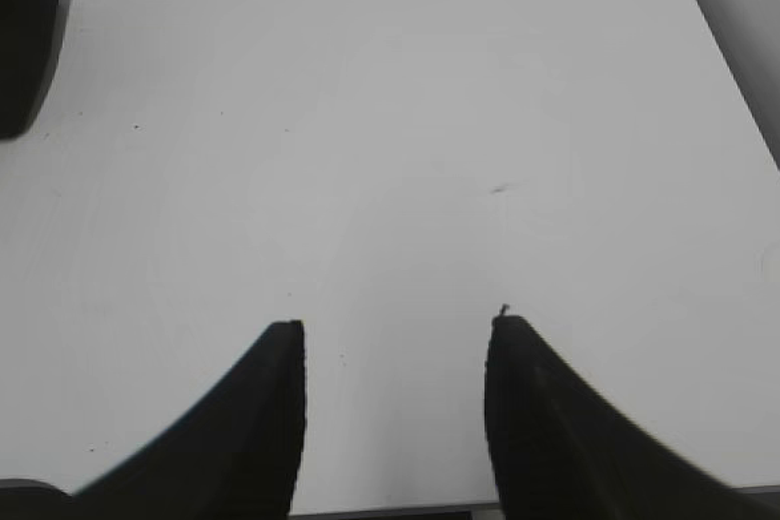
Query: What would it take, sideways and vertically, for the arm to point at the bag at (9, 36)? [cm]
Result: 22.2 centimetres to the left; 2.1 centimetres up
Query: how much further forward from fingertips to the bag at (9, 36)
[cm]
Result: 30.6 centimetres
